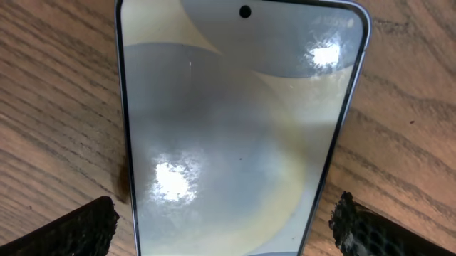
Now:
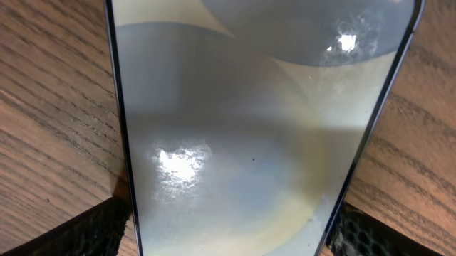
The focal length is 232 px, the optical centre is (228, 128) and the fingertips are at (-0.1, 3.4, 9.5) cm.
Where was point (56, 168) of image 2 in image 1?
[37, 175]
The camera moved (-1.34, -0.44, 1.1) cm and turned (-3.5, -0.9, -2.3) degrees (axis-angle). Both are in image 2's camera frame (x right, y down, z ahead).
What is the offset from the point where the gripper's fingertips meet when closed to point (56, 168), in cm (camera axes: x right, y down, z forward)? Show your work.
Match in image 1: (37, 175)
Lens distortion: small
Without the rotation = (37, 175) rotated by (3.5, 0.9, 2.3) degrees = (43, 152)
Parallax in y = 152 - 168 = -16 px
Pixels from centre = 152 - 128 = 24 px
Depth = (focal length * move down - pixels from centre * move ahead) / parallax = (232 * (-0.44) - 24 * 1.1) / (-16) = (-102.08 - 26.4) / (-16) = -128.48 / (-16) = 8.0 cm
Right of the camera = (x - centre x) * depth / focal length = (56 - 228) * 8.0 / 232 = -5.9 cm
Down from the camera = (y - centre y) * depth / focal length = (168 - 128) * 8.0 / 232 = 1.4 cm
Offset = (right, down, depth) - fingertips = (-5.9, 1.4, 8.0) - (-0.1, 3.4, 9.5) = (-5.8, -2.0, -1.5) cm
Between the fingers? no
